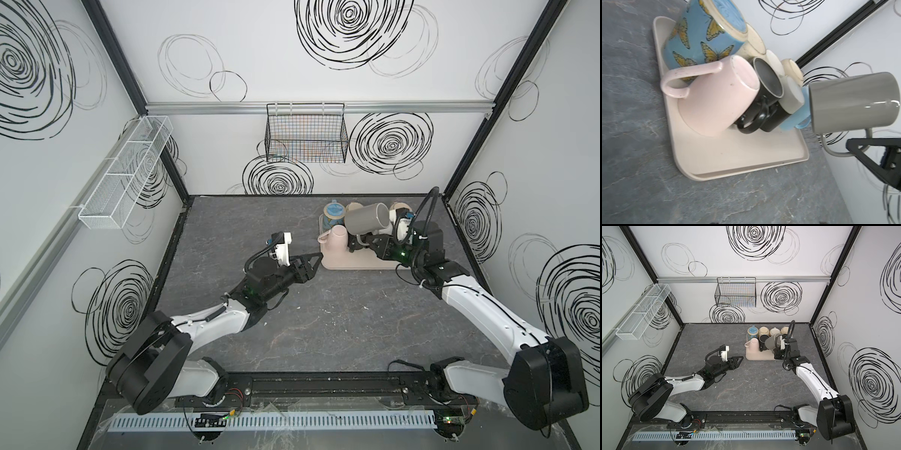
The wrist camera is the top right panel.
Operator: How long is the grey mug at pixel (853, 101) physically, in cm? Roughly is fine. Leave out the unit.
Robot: 11
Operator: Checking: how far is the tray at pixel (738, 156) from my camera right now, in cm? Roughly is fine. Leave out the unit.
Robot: 30
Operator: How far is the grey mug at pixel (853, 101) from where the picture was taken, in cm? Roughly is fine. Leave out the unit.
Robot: 23
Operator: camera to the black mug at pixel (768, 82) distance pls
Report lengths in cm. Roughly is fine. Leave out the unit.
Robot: 29
